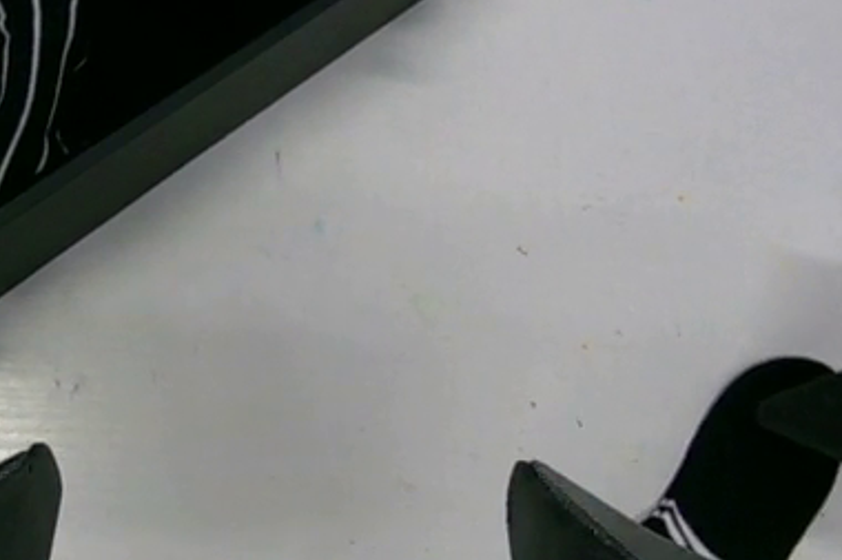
If you faced the camera, which of your ears, right or left, would be farther from the sock located at x=745, y=494? Right
Holding the gripper still, which way must the sock located at x=745, y=494 be shifted, left or right as the camera sees it, to end up at the gripper? Left
